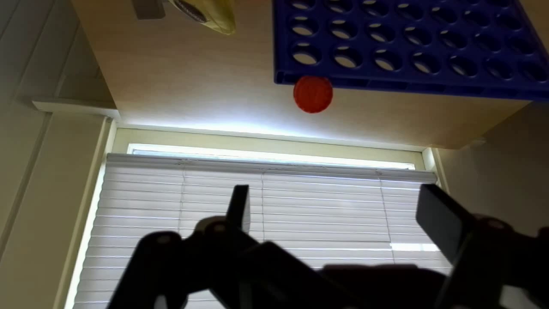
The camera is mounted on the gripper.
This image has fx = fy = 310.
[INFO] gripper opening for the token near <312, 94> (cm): 3.1
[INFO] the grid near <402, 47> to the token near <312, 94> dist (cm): 9.7
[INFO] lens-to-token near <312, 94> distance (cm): 24.3
